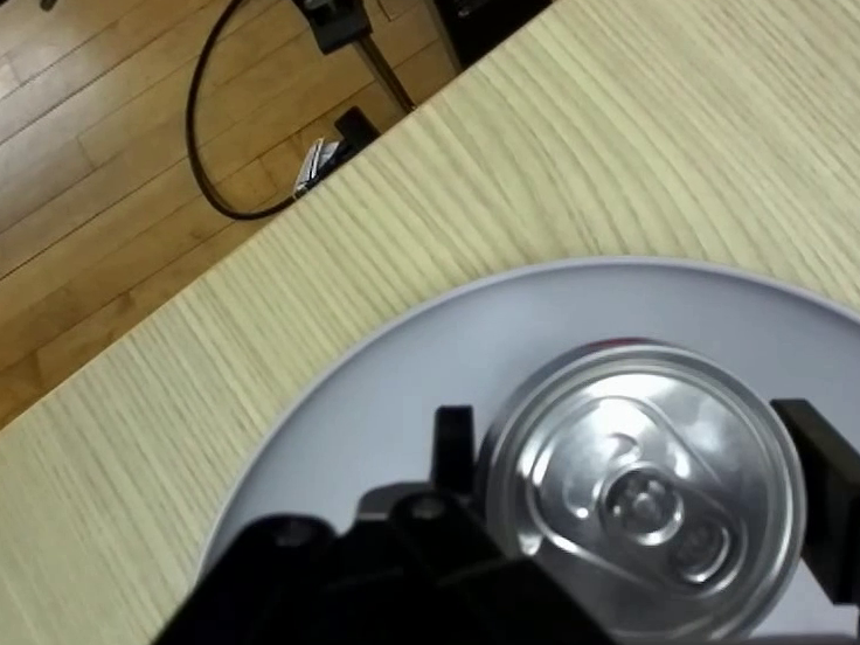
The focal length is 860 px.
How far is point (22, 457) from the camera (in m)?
0.298
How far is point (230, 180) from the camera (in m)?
1.232
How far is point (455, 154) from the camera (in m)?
0.286
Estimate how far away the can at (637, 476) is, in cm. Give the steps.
Physical size ≈ 5.8 cm
Edges: (521, 387), (784, 590)
Apparent size = √((784 - 521)² + (590 - 387)²) = 332 px
Depth = focal length · physical size / apparent size = 860 · 5.8 / 332 = 15.0 cm
